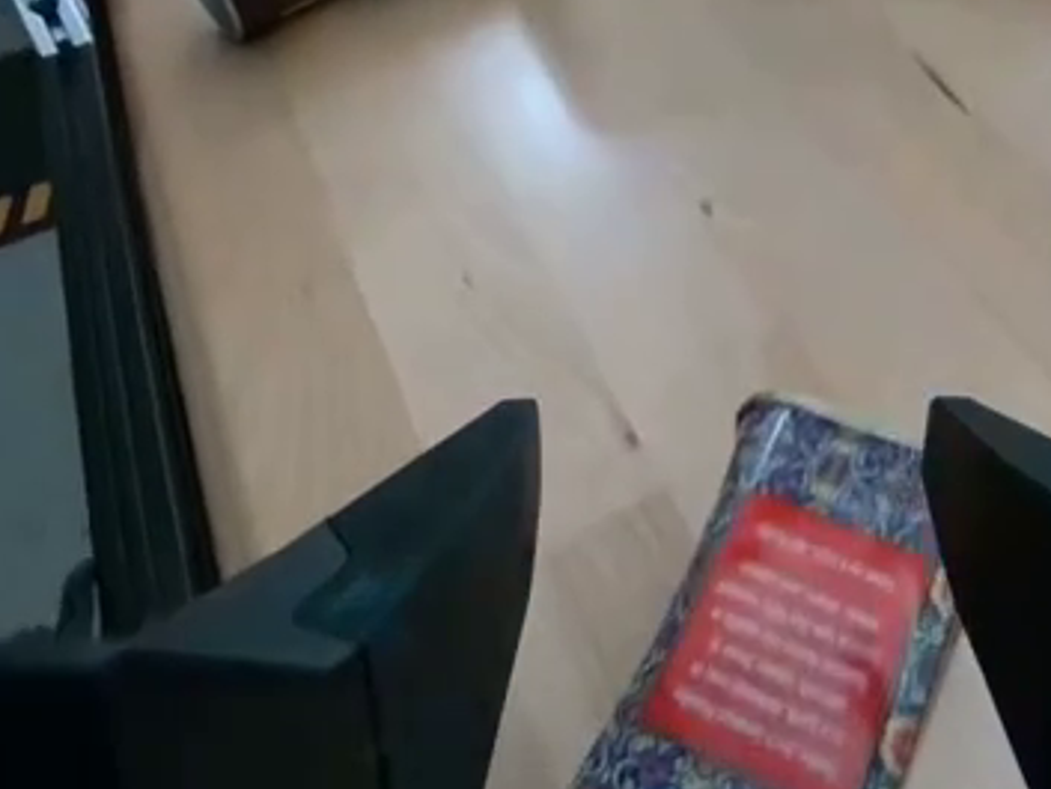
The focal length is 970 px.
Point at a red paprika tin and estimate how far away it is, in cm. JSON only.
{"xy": [769, 635], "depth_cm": 12.9}
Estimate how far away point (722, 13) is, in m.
0.334
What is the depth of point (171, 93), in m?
0.332
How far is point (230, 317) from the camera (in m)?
0.265
